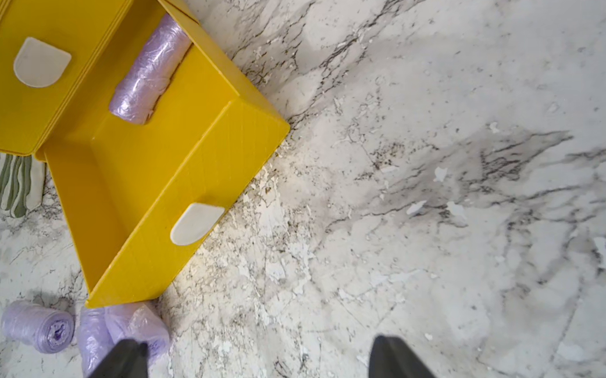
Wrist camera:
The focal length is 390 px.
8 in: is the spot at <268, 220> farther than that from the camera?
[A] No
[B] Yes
B
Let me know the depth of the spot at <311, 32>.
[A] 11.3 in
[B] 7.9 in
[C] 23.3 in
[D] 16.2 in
A
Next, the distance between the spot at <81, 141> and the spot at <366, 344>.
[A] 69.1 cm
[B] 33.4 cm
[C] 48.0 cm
B
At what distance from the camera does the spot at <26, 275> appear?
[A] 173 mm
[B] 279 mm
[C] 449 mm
C
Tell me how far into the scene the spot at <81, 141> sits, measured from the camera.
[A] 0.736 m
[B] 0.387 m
B
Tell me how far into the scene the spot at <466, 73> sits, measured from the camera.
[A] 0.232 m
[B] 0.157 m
A
